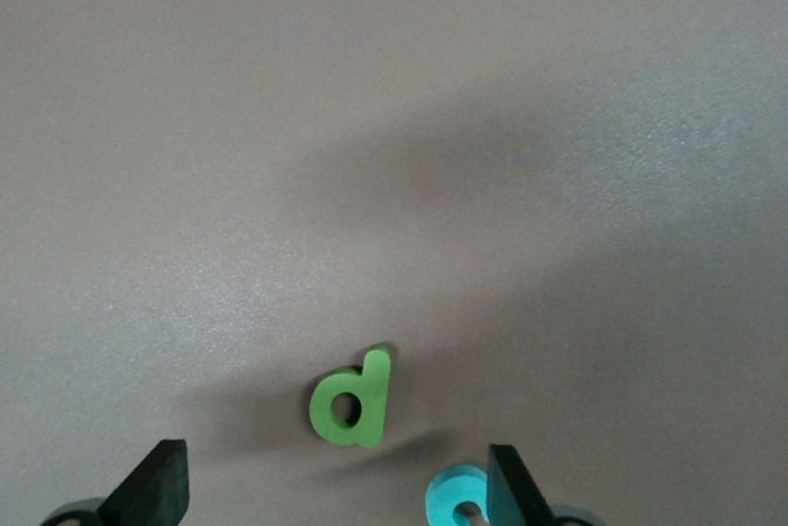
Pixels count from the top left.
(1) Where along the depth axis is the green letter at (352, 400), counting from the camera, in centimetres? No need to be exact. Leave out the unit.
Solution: 17
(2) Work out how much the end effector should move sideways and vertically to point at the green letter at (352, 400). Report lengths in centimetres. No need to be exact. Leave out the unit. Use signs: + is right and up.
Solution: (0, 2)
